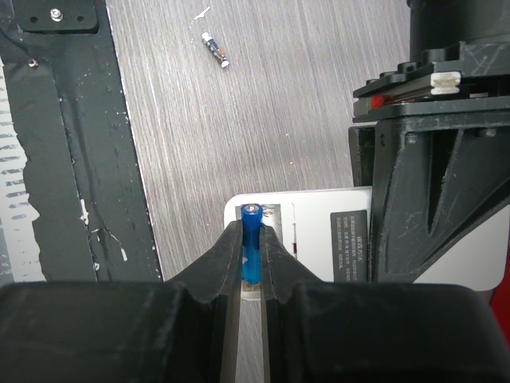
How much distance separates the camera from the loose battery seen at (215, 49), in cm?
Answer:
34.6
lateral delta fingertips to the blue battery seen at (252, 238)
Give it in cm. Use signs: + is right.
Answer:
0.1
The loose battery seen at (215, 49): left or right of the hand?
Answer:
left
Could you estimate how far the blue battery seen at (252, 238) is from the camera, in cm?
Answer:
14.1
